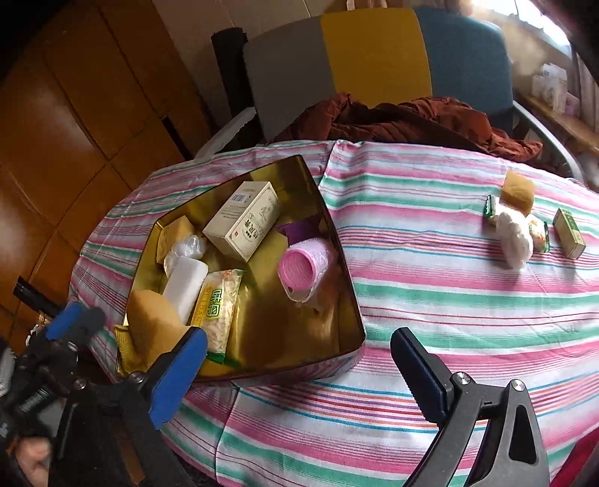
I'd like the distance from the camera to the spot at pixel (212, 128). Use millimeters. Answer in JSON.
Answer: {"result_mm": 1250}
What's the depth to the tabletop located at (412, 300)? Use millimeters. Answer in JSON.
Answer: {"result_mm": 200}
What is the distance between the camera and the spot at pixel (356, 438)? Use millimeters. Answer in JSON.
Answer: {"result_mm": 142}
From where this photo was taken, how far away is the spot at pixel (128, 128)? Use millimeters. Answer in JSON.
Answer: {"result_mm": 729}
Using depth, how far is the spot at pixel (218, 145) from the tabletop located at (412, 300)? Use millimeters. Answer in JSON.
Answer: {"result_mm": 800}
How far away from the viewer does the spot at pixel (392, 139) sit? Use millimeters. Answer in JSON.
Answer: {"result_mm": 403}
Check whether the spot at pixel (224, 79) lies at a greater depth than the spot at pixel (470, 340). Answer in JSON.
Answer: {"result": true}
